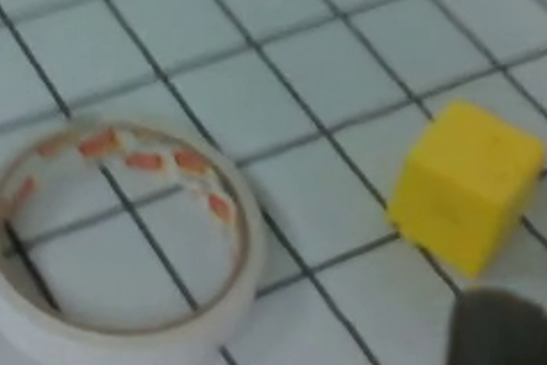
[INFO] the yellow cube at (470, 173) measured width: 1.5 inches
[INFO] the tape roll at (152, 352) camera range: 16.0 inches
